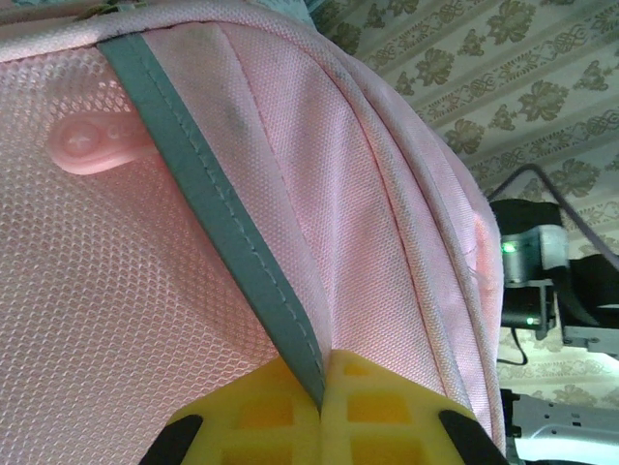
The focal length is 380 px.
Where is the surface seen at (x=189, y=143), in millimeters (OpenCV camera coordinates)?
(-27, -19, 82)

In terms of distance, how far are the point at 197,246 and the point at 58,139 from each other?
0.142ft

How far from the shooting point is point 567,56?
23.25 inches

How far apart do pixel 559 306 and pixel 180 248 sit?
1.118ft

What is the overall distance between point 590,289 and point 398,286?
0.289 m

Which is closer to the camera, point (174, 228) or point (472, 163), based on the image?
point (174, 228)

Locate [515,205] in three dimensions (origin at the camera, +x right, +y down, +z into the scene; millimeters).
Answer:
(180, -24, 332)

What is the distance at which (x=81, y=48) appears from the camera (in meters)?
0.091

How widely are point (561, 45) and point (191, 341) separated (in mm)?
725

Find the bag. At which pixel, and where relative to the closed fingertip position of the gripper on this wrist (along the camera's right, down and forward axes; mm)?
[406,203], offset (29, -44, 32)

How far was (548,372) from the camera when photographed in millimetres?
751

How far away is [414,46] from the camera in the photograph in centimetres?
70.3

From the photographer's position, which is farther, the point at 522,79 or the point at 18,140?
the point at 522,79

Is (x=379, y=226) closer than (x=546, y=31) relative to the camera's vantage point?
Yes

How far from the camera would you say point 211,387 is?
10.4cm

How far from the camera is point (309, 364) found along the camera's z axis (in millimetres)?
75

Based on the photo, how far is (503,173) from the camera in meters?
0.688

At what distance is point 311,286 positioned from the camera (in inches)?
3.88
